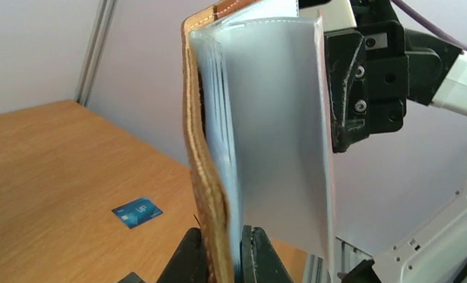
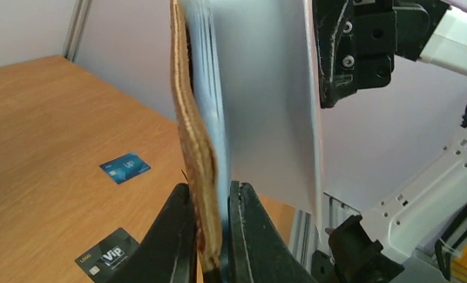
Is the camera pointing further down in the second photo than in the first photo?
yes
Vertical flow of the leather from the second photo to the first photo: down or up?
down
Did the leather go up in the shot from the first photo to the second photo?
yes
